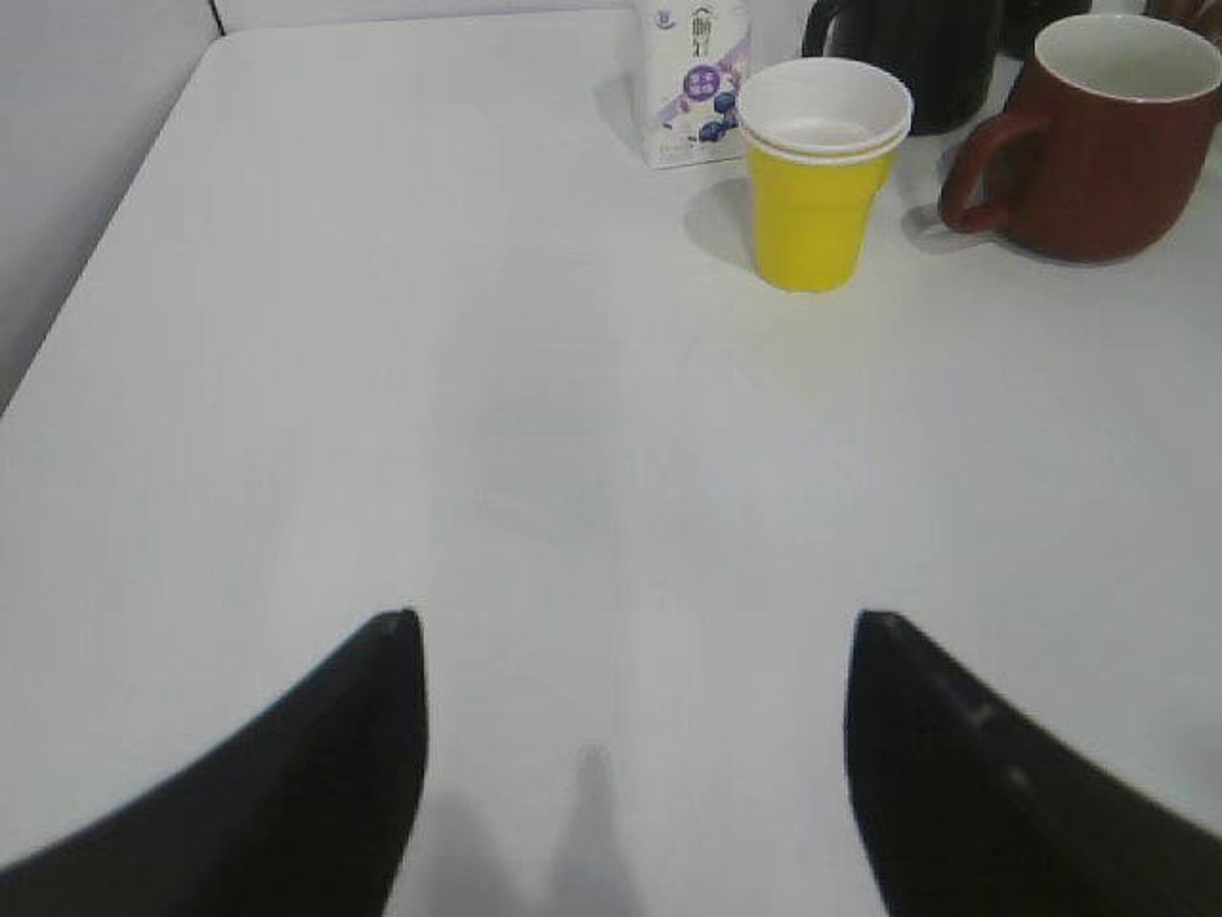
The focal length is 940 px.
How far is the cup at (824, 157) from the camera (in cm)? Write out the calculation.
Actual span ≈ 9.9 cm
Opposite edges: (824, 60), (824, 289)
Span in the image = 289 − 60 = 229 px
Depth = focal length × actual span / span in the image = 940 × 9.9 / 229 = 40.6 cm
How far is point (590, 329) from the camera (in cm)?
42.5
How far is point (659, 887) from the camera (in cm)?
26.5
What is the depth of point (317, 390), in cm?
40.7
